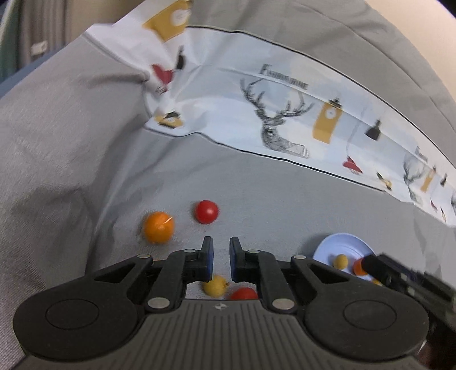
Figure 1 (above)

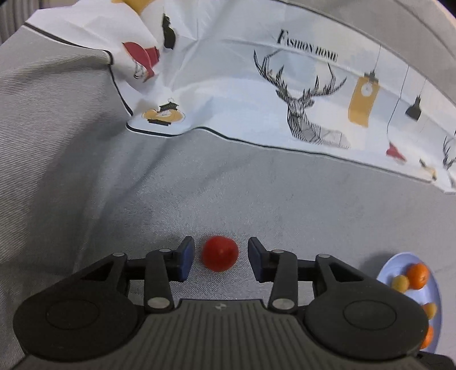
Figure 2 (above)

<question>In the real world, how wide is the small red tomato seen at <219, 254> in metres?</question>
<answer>0.033 m</answer>
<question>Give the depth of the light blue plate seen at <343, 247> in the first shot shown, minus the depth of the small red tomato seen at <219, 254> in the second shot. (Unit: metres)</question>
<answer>0.155 m</answer>
